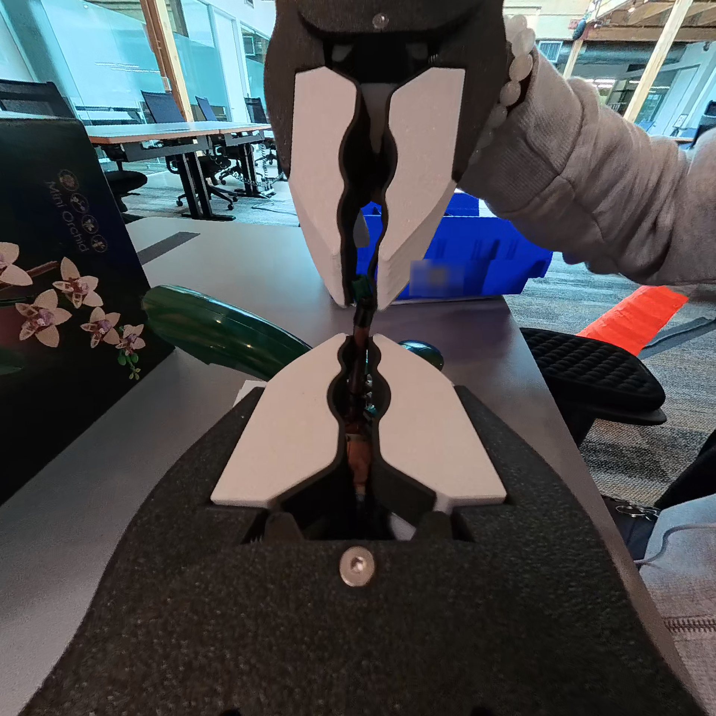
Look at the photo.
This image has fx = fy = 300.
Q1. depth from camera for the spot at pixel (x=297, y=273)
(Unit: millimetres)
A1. 481

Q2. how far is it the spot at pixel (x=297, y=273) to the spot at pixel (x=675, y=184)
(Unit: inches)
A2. 16.6

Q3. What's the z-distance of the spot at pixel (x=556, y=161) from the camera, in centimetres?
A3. 19.6

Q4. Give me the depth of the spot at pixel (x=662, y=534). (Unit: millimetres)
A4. 239

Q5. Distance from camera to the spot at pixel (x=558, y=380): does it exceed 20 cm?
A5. yes

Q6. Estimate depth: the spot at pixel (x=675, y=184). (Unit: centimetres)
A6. 22.7

